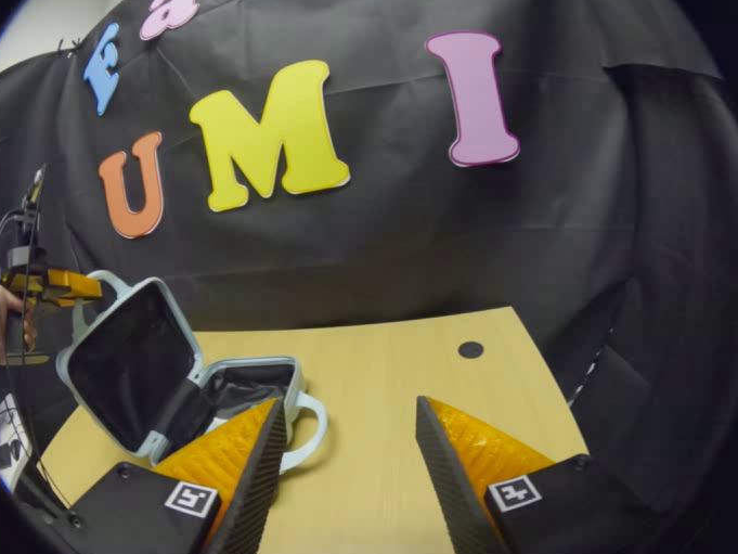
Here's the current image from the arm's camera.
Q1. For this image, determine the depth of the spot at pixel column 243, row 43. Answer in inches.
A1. 23.4

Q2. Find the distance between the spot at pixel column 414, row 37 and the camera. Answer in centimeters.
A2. 57.2

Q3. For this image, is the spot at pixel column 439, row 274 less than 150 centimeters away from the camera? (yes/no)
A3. Yes

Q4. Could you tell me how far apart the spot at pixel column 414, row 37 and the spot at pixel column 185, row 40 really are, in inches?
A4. 21.1

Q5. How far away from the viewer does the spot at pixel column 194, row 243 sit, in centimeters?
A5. 82.7

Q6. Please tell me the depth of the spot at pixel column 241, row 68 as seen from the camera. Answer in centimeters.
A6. 62.7

